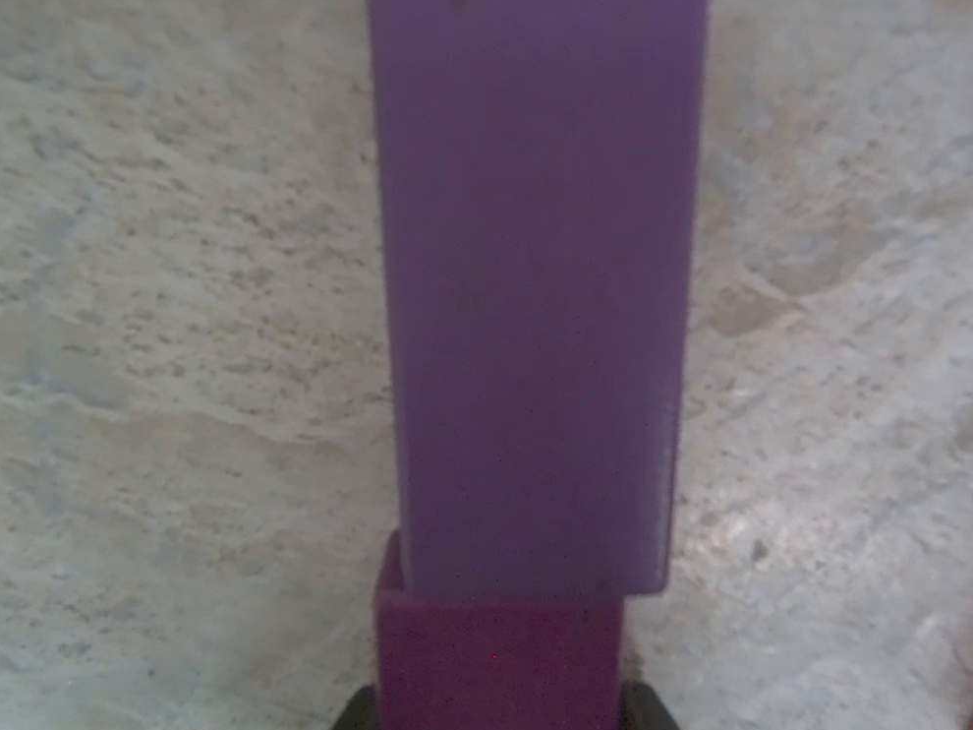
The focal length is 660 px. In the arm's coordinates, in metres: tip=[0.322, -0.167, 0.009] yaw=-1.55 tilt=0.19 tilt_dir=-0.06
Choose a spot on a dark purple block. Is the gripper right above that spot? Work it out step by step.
Dark purple block: at (499, 663)
Where the gripper would land: (507, 708)
Offset right in the image ≈ -0.002 m
Offset up in the image ≈ 0.020 m
Image right, in the arm's axes = (cos(yaw), sin(yaw)) = (cos(-1.55), sin(-1.55)) = (0.021, -1.000)
Image up, in the arm's axes = (-sin(yaw), cos(yaw)) = (1.000, 0.021)
Move = offset right × image right + offset up × image up = -0.002 × (0.021, -1.000) + 0.020 × (1.000, 0.021) = (0.020, 0.002) m
Goal = tip + move = (0.322, -0.167) + (0.020, 0.002) = (0.342, -0.165) m
Distance to move = √(0.020² + 0.002²) = 0.02010 m
Lined up (within 0.02 m)? 0.02010 ≥ 0.02, so no
